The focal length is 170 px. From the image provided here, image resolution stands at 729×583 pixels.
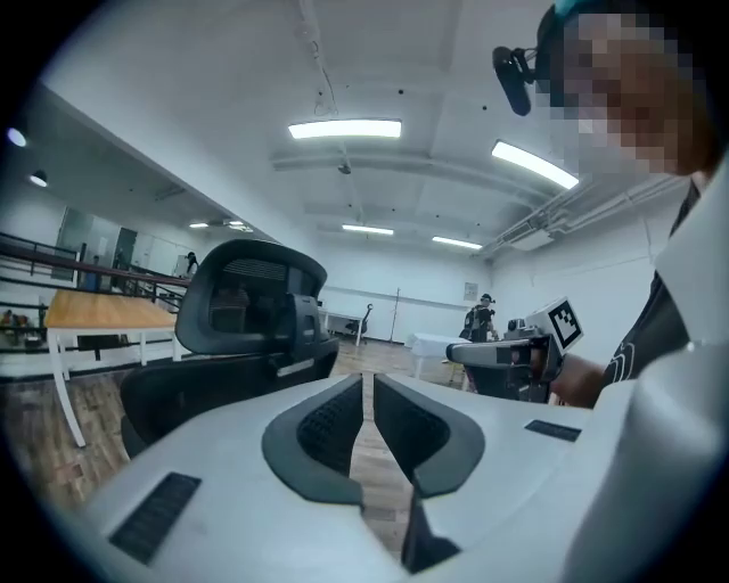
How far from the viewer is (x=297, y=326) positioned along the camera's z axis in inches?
11.33

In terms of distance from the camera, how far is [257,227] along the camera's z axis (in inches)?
116.38

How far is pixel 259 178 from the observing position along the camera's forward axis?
2649 millimetres

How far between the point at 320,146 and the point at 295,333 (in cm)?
346.7

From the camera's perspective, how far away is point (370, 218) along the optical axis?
4.54 metres

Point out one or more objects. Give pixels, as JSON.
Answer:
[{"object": "chair", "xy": [246, 306]}, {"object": "desk", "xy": [103, 310]}]

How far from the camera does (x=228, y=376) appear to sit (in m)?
0.19

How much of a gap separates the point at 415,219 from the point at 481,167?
220.7cm

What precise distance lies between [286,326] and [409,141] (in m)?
3.17

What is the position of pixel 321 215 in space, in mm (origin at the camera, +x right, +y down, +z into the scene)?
(-1269, -2094, 4468)

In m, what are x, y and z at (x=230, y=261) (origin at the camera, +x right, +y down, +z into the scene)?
(-0.223, -0.048, 0.235)

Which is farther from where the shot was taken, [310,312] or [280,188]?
[280,188]

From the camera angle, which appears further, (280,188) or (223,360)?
(280,188)

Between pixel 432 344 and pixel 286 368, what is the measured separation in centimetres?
247.3

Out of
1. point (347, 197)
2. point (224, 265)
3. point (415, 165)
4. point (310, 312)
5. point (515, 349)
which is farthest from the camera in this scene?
point (347, 197)

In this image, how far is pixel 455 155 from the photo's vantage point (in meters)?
2.19

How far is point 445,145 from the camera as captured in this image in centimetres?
205.2

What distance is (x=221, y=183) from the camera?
6.306 ft
